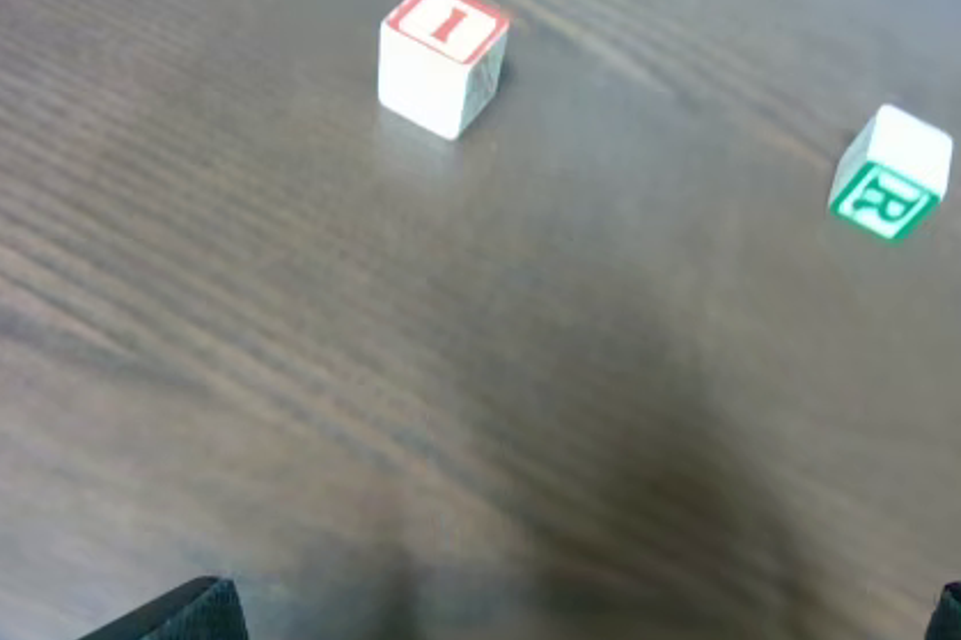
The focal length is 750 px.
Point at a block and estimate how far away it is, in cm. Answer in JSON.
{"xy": [891, 175], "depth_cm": 25.4}
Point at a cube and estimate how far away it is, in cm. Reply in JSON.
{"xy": [443, 33], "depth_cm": 22.5}
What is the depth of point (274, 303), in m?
0.202
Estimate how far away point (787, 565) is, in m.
0.205
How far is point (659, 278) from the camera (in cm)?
24.1
